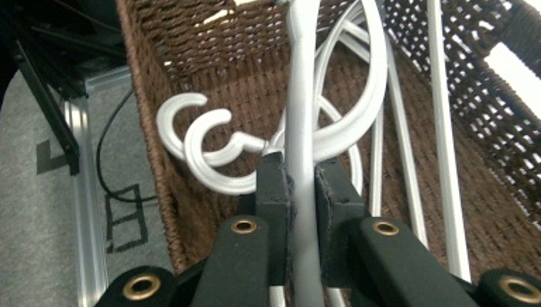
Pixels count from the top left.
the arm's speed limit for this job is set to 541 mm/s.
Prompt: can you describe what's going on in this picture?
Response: a dark gripper is holding a silvery-grey hanger-like piece over a brown woven basket. more grey pieces, some curved like hooks and some straight, are lying in the basket. off to the left there's a grey floor with a metal rail and a thin black cable.

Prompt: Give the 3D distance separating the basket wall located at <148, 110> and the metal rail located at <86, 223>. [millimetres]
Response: 977 millimeters

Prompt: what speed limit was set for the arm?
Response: the arm's speed limit is 541 mm/s.

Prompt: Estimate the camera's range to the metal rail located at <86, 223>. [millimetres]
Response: 977 millimeters

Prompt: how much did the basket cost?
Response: i can't tell the price of the basket from a photo.

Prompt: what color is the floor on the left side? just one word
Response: grey

